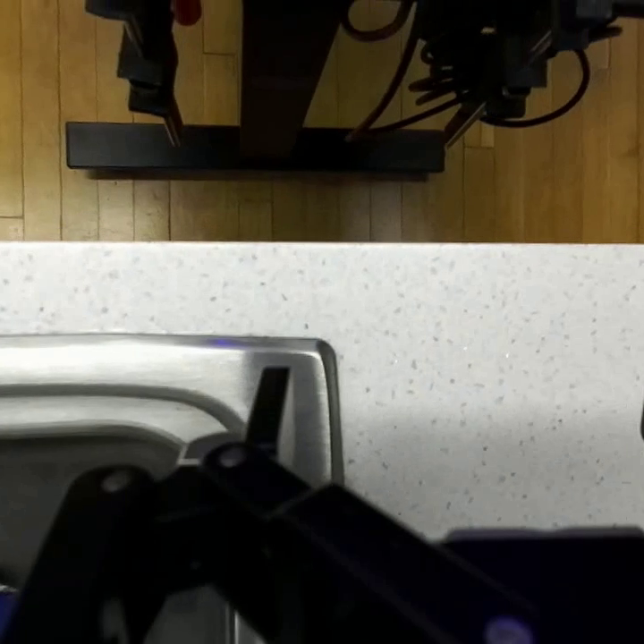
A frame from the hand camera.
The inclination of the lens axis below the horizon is 83°.
